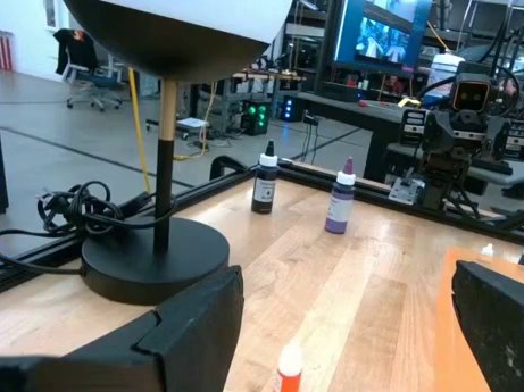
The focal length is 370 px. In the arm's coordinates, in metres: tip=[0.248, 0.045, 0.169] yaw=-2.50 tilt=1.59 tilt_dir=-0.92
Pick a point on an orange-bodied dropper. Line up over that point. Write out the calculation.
Orange-bodied dropper: pixel (289, 375)
Spot straight below the gripper: below the image
Error right in the image ≈ 0.002 m
Error up in the image ≈ 0.120 m
Image right, in the arm's axes = (cos(yaw), sin(yaw)) = (cos(-2.50), sin(-2.50)) = (-0.801, -0.598)
Image up, in the arm's axes = (-sin(yaw), cos(yaw)) = (0.598, -0.801)
Move = error right × image right + error up × image up = 0.002 × (-0.801, -0.598) + 0.120 × (0.598, -0.801) = (0.070, -0.097) m
Goal = tip + move = (0.248, 0.045) + (0.070, -0.097) = (0.318, -0.052) m
Distance to move = √(0.070² + (-0.097)²) = 0.120 m
Lined up before the move (within 0.02 m)? 0.120 ≥ 0.02, so no
